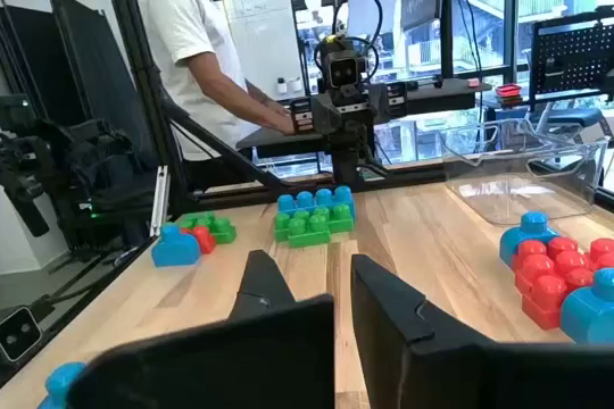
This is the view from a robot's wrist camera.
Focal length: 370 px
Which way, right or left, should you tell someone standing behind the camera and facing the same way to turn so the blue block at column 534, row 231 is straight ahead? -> Right
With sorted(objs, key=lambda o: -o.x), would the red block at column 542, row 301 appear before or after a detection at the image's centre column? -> Before
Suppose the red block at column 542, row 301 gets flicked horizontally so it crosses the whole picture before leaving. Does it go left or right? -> Left
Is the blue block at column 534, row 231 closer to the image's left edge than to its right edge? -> No
